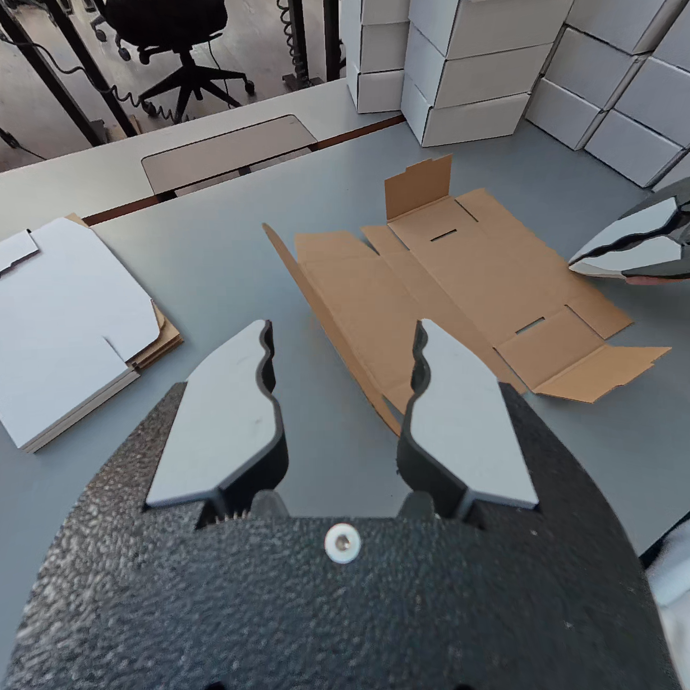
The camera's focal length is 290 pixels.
How far is the point at column 442, row 389 from the stacked white boxes at column 478, row 70? Roughly is fine.
Answer: 19 inches.
Can you tell how far the stacked white boxes at column 478, row 70 is from the camera? Roughly is fine.
Answer: 15 inches.
Judging by depth only, is the box at column 467, row 276 nearer to the viewer than the point at column 578, row 175? Reply YES or NO.
Answer: YES.
